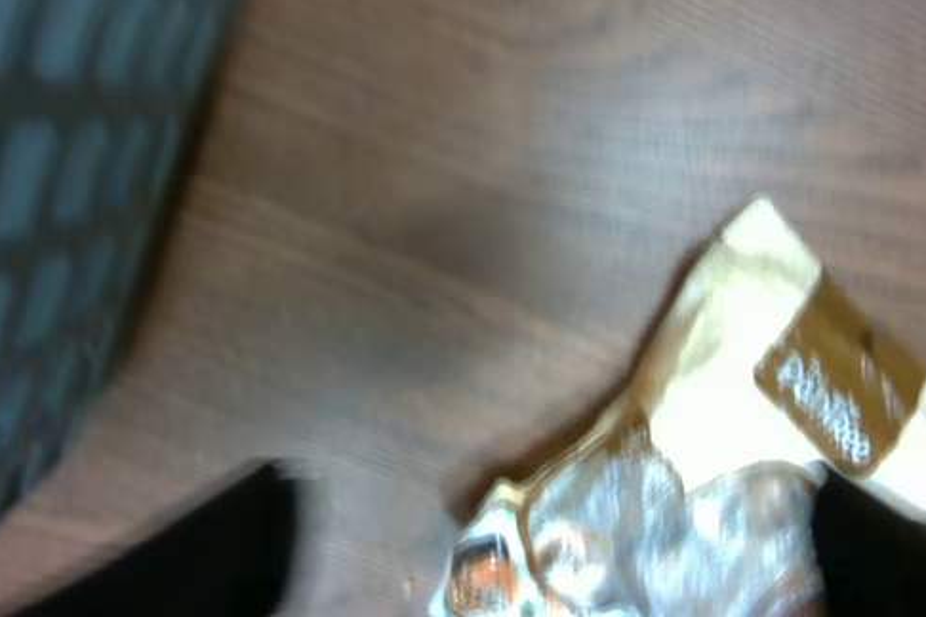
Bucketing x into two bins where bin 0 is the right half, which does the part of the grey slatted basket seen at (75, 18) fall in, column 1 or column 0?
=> column 1
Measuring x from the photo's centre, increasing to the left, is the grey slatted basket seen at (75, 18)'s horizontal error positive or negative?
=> positive
